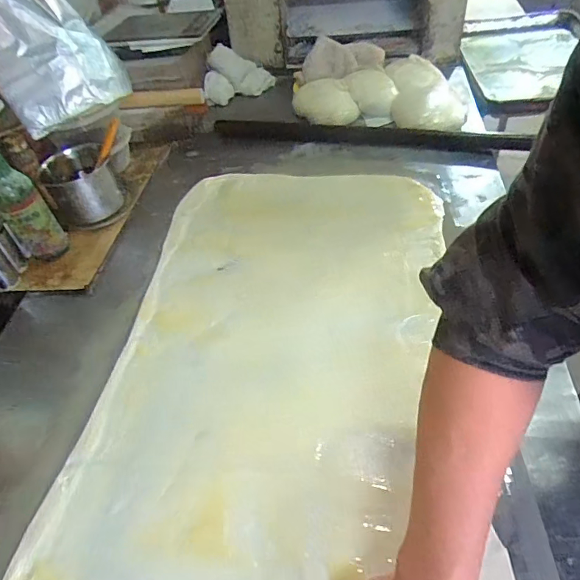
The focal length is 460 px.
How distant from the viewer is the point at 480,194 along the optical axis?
0.83m

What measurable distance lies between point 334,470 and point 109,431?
0.28 metres

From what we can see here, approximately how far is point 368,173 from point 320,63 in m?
0.36

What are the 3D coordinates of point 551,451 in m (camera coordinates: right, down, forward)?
(0.292, 0.181, 0.519)

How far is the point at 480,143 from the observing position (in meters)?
0.92

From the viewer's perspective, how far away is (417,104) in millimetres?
1013

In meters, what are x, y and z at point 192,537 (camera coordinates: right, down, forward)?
(-0.103, 0.260, 0.488)

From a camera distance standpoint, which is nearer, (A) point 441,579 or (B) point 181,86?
(A) point 441,579

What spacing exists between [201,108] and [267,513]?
853mm

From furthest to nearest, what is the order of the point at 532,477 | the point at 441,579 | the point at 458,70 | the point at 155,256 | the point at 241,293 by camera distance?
1. the point at 458,70
2. the point at 155,256
3. the point at 241,293
4. the point at 532,477
5. the point at 441,579

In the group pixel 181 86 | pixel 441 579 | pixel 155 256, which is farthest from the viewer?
pixel 181 86

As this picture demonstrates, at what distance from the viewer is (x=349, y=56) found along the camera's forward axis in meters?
1.12

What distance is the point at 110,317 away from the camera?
813 millimetres

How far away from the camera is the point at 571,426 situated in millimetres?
530

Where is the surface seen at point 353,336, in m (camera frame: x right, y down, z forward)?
(0.088, 0.065, 0.649)

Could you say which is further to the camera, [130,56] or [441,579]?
[130,56]

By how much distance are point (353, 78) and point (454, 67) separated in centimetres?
33.5

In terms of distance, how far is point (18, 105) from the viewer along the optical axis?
781 mm

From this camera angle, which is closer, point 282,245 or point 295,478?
point 295,478

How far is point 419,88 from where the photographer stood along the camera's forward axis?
3.478ft

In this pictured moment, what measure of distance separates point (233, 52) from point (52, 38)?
578 mm

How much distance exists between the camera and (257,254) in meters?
0.77

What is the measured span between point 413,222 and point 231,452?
19.05 inches
